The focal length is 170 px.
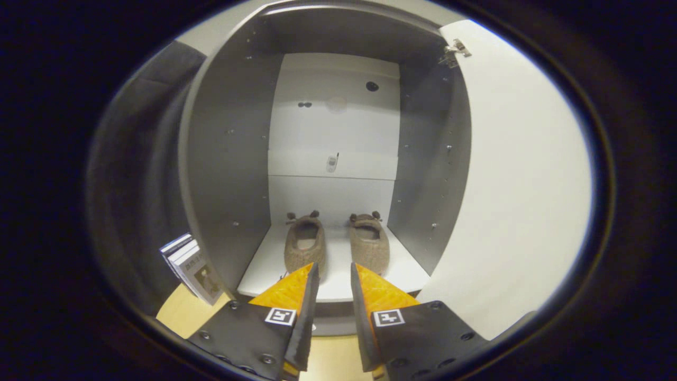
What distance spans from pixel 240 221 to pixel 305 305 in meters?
0.240

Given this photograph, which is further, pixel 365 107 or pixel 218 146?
pixel 365 107

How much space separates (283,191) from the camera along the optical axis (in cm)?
44.5

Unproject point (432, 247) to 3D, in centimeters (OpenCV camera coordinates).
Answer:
(17.0, 10.8, 28.3)

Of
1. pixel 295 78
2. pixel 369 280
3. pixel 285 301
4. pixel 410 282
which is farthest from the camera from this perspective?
pixel 295 78

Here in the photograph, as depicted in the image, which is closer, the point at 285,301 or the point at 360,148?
the point at 285,301

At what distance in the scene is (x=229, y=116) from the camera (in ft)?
0.620

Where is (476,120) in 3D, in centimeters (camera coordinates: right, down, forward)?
(19.2, -12.5, 16.6)

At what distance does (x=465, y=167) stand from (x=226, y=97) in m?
0.367

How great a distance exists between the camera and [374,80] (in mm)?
387

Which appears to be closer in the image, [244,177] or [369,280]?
[369,280]

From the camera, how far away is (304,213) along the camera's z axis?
0.472 metres

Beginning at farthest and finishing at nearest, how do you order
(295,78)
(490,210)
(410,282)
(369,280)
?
(295,78) → (410,282) → (490,210) → (369,280)

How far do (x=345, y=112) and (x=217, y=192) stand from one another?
37.4 cm

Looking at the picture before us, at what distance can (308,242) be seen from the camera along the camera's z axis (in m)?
0.350

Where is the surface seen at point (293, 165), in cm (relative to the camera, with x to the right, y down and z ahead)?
(-12.5, -9.3, 42.9)

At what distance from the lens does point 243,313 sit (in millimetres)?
57

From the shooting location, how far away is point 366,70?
374mm

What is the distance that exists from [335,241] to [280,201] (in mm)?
193

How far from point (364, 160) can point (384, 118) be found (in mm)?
151

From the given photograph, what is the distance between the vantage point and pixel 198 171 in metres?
0.144

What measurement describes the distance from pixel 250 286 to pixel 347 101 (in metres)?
0.522

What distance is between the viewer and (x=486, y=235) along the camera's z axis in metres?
0.158
